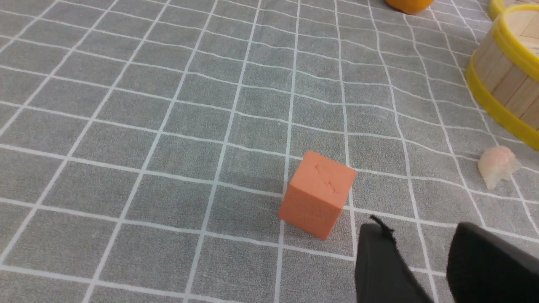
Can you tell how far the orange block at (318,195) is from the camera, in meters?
0.222
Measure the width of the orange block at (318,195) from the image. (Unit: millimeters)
34
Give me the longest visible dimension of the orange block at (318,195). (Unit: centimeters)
4.8
